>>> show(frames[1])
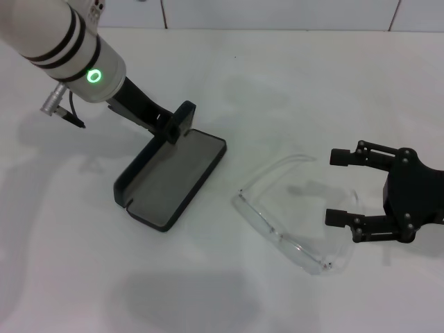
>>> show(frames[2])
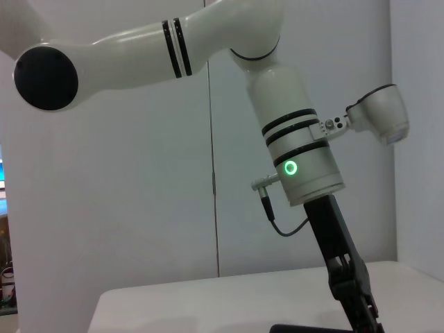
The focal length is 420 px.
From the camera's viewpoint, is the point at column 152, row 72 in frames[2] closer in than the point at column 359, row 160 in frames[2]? yes
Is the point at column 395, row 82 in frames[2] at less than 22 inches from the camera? no
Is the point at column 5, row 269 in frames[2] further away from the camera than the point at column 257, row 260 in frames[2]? yes
